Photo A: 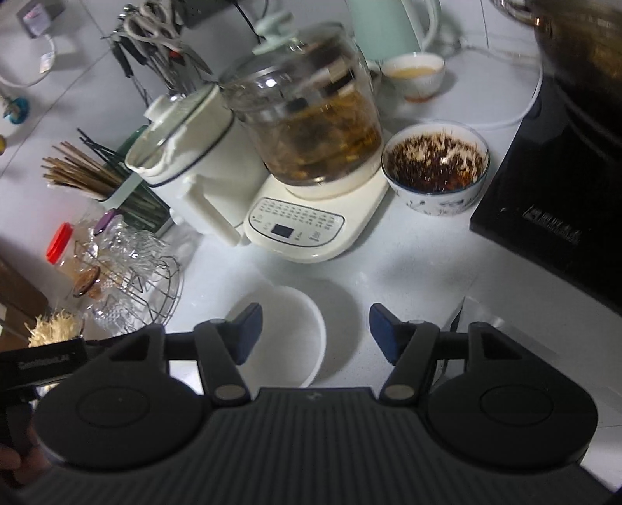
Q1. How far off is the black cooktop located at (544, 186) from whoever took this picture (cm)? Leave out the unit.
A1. 25.9

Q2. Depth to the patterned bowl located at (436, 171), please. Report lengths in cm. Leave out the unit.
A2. 33.4

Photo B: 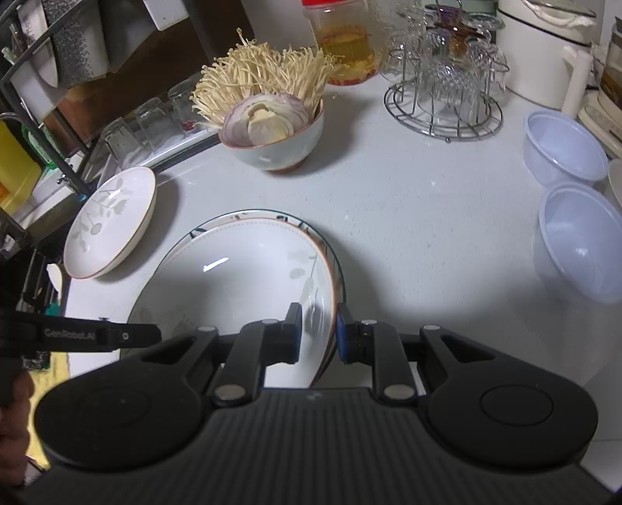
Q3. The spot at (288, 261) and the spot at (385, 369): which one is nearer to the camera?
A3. spot at (385, 369)

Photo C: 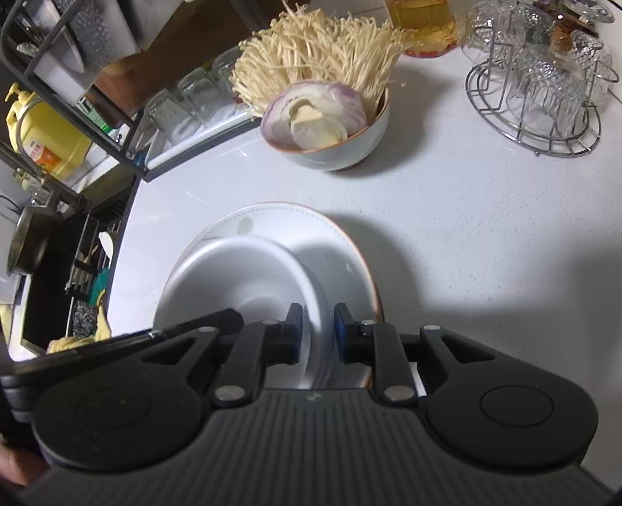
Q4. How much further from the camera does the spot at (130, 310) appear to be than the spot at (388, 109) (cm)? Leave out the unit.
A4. 10.5

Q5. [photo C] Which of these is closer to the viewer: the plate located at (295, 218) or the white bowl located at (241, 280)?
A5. white bowl

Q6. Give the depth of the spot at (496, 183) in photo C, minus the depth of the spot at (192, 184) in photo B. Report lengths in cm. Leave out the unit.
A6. -14.3

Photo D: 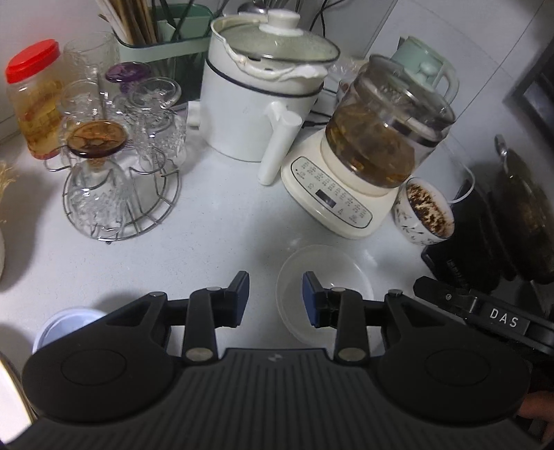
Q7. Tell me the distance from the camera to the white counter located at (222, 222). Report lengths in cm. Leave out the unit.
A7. 32.6

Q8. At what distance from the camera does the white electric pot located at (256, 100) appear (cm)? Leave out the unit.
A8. 28.9

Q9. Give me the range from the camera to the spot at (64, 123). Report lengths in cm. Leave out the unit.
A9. 21.8

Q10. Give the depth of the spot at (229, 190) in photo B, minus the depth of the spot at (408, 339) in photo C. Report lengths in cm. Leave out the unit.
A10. 24.2

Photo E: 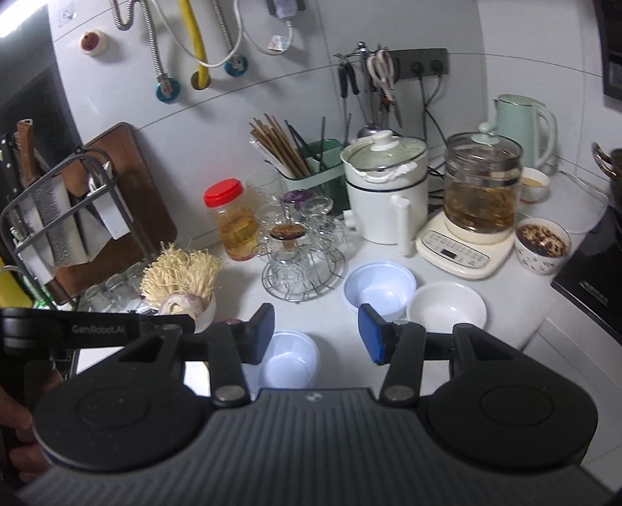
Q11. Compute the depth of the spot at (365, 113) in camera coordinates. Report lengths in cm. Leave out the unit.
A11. 65.6

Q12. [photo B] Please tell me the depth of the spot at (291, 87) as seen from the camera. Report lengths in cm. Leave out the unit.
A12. 27.3

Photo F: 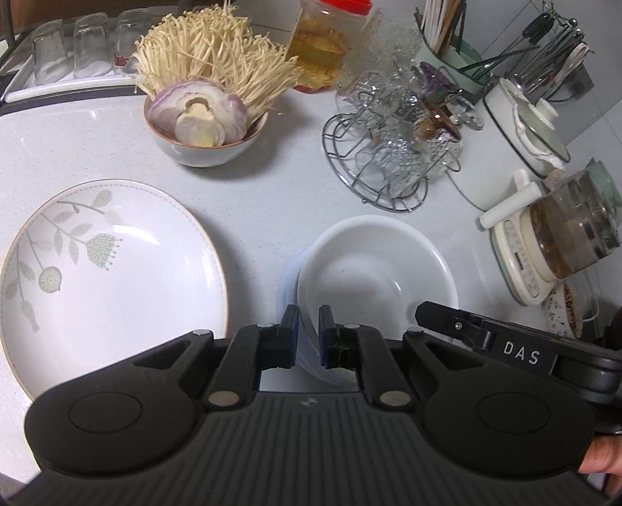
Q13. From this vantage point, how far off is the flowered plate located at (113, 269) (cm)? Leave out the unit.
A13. 19.2

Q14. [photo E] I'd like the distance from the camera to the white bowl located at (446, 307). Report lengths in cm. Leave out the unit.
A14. 41.8

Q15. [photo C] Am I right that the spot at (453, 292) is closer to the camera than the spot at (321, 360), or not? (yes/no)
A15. no

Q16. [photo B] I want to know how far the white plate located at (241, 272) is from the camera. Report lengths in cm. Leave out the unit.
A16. 22.3

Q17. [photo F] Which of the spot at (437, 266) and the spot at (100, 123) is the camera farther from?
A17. spot at (100, 123)

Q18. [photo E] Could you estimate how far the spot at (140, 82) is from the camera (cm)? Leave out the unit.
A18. 46.8

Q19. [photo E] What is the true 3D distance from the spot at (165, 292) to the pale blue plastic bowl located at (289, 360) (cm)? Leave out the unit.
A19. 25.5

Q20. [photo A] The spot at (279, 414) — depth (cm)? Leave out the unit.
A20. 4.9

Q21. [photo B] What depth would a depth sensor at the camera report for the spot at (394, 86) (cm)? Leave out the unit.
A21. 38.2

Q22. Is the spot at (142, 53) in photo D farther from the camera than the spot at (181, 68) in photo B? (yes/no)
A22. no

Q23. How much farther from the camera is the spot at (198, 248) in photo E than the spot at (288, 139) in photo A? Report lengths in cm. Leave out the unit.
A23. 43.2

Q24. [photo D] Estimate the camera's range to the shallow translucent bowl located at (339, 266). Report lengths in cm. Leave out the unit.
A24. 30.1

